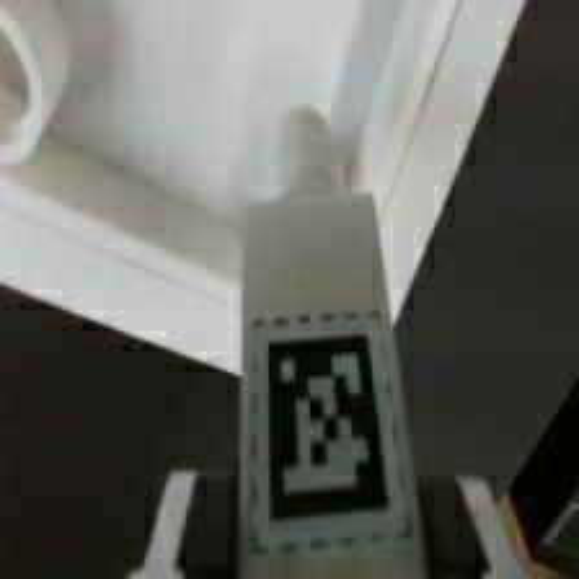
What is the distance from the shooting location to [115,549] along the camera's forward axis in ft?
0.871

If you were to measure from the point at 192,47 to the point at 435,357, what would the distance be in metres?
0.163

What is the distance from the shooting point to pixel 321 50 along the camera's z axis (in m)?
0.167

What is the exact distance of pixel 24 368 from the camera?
208 mm

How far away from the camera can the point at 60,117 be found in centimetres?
16.5

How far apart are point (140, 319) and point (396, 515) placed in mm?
131

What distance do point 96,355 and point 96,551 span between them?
9.7 centimetres

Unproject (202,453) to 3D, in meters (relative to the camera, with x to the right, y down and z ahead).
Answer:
(-0.054, 0.057, 0.244)

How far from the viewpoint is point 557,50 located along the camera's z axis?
0.592 feet

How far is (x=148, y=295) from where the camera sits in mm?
168

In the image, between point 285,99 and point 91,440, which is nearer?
point 285,99

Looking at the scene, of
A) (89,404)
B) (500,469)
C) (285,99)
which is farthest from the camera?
(500,469)

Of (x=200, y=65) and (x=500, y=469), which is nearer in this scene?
(x=200, y=65)

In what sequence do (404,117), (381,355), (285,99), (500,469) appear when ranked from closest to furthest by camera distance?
(381,355) → (404,117) → (285,99) → (500,469)

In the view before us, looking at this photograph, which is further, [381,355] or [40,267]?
[40,267]

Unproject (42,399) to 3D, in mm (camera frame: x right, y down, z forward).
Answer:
(-133, 34, 216)

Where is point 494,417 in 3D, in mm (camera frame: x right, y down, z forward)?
(129, 48, 262)

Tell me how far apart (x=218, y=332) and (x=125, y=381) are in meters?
0.072

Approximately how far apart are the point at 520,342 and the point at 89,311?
22.9 centimetres

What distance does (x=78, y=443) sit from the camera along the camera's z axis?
0.230 meters

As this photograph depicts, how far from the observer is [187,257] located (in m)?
0.167

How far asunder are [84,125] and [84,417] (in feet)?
0.329

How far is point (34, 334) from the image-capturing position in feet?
0.662
